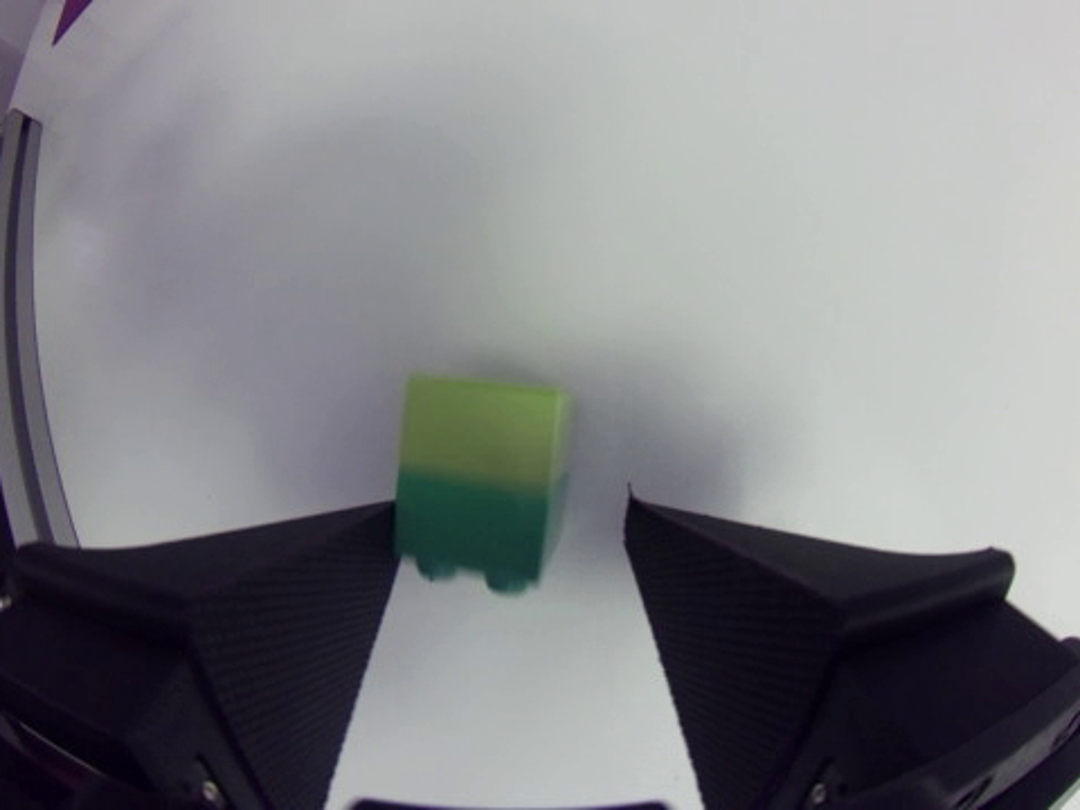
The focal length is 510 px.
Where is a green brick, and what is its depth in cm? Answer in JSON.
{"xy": [480, 478], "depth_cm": 10.3}
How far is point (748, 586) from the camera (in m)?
0.069
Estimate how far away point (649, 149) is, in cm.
13.6
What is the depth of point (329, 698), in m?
0.081
